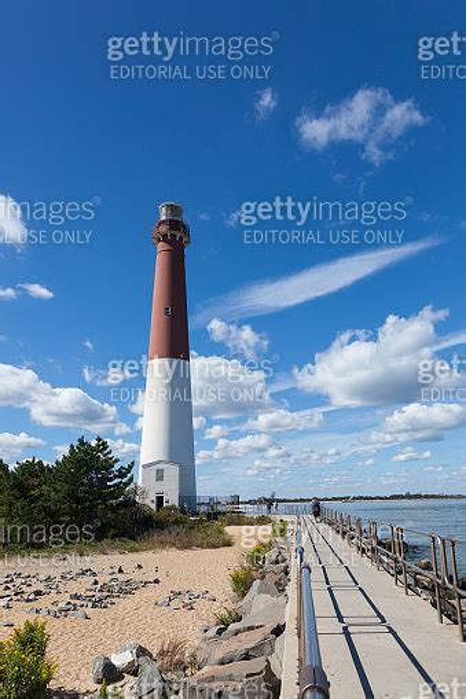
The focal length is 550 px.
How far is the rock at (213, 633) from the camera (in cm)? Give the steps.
Edges: (204, 638), (225, 626)
Physical span ≈ 40.3 cm
Apparent span = sqrt((225 - 204)^2 + (638 - 626)^2) = 24 px
Distance = focal length * physical span / apparent span = 550 * 40.3 / 24 = 923.5 cm
